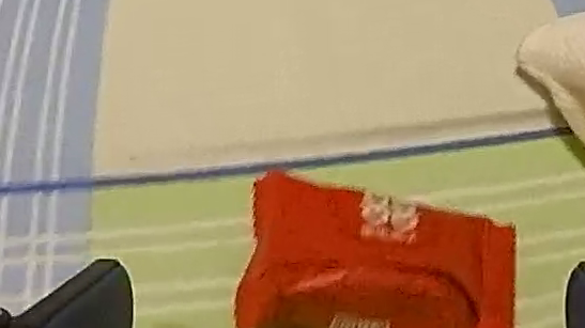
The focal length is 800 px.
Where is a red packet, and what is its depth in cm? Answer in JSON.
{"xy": [380, 292], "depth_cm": 17.3}
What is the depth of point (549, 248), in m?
0.20
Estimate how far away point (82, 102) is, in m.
0.23
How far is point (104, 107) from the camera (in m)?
0.23
